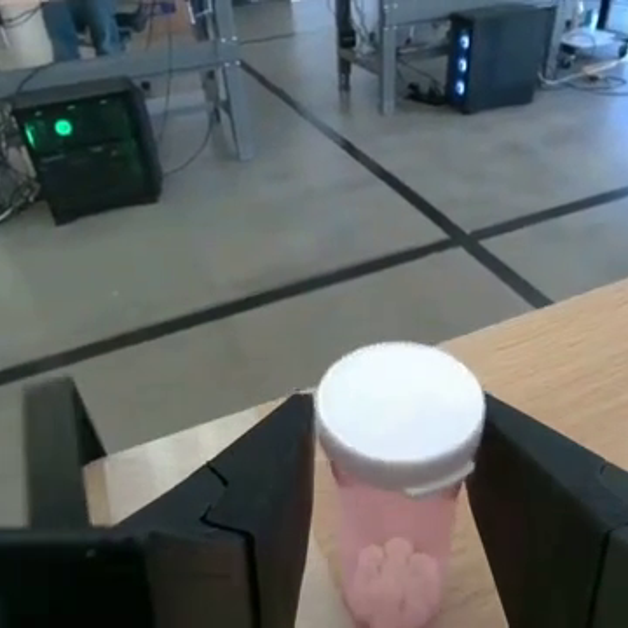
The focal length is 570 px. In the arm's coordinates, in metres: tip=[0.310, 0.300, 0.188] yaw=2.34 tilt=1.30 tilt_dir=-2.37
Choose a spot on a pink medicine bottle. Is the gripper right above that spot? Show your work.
Pink medicine bottle: at (400, 393)
Where the gripper would land: (385, 418)
Offset right in the image ≈ 0.000 m
Offset up in the image ≈ -0.013 m, after correcting for the viewing angle (in raw pixels, the point is above the landing spot)
Image right, in the arm's axes = (cos(yaw), sin(yaw)) = (cos(2.34), sin(2.34)) = (-0.696, 0.718)
Image up, in the arm's axes = (-sin(yaw), cos(yaw)) = (-0.718, -0.696)
Move = offset right * image right + offset up * image up = 0.000 * (-0.696, 0.718) + (-0.013) * (-0.718, -0.696) = (0.009, 0.009) m
Goal = tip + move = (0.310, 0.300) + (0.009, 0.009) = (0.319, 0.309) m
Length of the move = sqrt(0.009^2 + 0.009^2) = 0.013 m
Lined up (within 0.02 m)? 0.013 < 0.02, so yes
